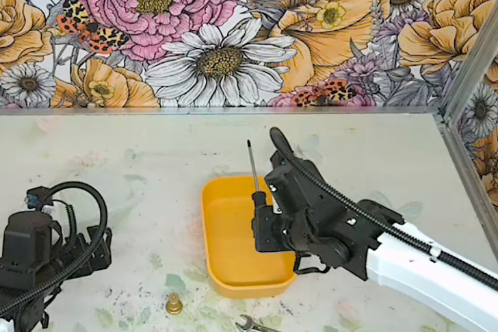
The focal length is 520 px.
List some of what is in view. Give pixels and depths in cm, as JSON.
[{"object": "silver open-end wrench", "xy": [249, 324], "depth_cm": 90.3}]
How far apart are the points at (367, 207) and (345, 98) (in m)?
0.718
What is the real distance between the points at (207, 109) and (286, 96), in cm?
19.5
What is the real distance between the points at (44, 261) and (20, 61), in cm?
62.7
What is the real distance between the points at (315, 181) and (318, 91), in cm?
72.8
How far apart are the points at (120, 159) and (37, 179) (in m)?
0.183
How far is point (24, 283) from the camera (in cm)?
66.3
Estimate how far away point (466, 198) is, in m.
1.103
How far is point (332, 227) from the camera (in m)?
0.590
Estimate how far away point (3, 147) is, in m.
1.169
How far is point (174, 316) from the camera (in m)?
0.917
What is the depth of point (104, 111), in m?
1.285
